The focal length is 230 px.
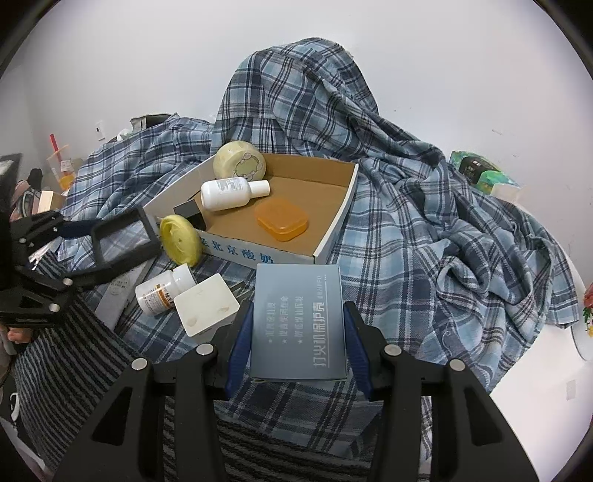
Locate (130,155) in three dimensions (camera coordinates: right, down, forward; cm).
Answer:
(-35.5, -19.7, 36.5)

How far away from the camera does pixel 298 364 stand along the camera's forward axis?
9.1 centimetres

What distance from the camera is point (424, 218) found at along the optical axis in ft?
0.83

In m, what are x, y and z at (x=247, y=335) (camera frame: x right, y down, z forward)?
(-0.021, 0.039, 0.094)

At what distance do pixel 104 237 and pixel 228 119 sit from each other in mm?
279

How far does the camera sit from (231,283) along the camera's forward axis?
0.21 metres

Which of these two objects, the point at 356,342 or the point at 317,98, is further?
the point at 317,98

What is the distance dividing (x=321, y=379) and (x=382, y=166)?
30.9 centimetres

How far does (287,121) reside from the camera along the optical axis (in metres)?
0.32

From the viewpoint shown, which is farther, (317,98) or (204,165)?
(204,165)

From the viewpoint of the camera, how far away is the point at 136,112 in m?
0.54

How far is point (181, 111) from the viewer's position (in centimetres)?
51.0

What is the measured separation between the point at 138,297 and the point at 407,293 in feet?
0.76

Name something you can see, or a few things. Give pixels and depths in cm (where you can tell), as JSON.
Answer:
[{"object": "plaid cloth", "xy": [426, 223], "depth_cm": 24.8}, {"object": "white square box", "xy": [206, 310], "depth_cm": 16.4}, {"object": "small black block", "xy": [191, 215]}, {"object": "flat grey pack", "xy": [122, 293], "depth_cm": 18.3}, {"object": "orange case", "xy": [282, 219], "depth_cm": 25.0}, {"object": "cream round tin", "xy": [240, 160], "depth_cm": 28.1}]

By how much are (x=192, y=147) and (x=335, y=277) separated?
0.43 m

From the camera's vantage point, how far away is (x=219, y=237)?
7.82 inches

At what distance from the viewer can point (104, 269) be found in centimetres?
13.9

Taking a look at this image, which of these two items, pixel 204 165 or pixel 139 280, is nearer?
pixel 139 280
